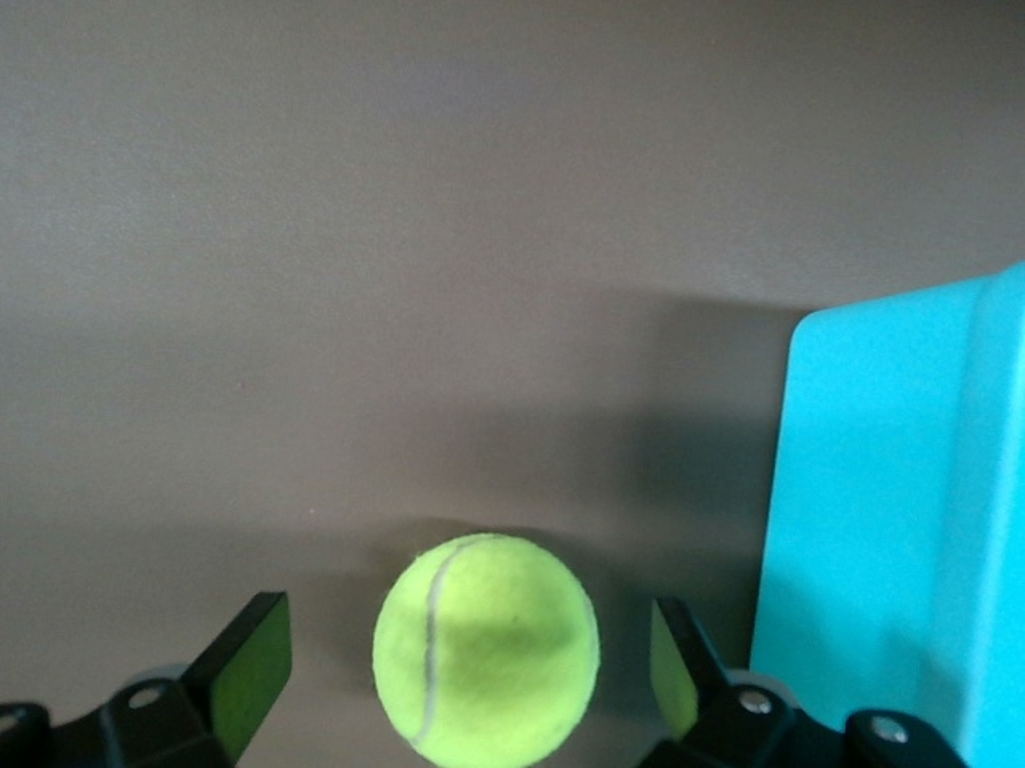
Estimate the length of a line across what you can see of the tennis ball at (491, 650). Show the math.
Actual span ≈ 6.6 cm
Opposite edges: (372, 650), (599, 650)
Apparent span = 599 − 372 = 227 px
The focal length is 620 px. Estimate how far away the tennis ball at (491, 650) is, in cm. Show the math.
Distance from the camera = focal length × actual span / apparent span = 620 × 6.6 / 227 = 18.0 cm
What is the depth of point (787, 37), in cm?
21.2
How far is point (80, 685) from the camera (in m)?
0.20
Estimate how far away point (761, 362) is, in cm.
22.2
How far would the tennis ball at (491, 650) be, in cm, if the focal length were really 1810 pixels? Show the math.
Distance from the camera = focal length × actual span / apparent span = 1810 × 6.6 / 227 = 52.6 cm
